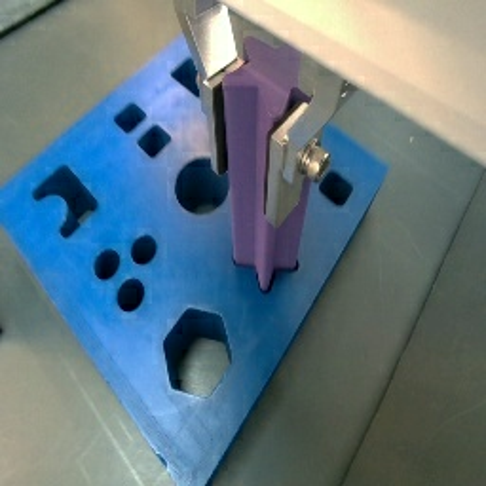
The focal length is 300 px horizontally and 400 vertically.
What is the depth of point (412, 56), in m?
0.06
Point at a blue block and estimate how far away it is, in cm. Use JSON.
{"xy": [160, 314], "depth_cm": 19.5}
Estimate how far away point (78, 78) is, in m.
0.36
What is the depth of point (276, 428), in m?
0.21
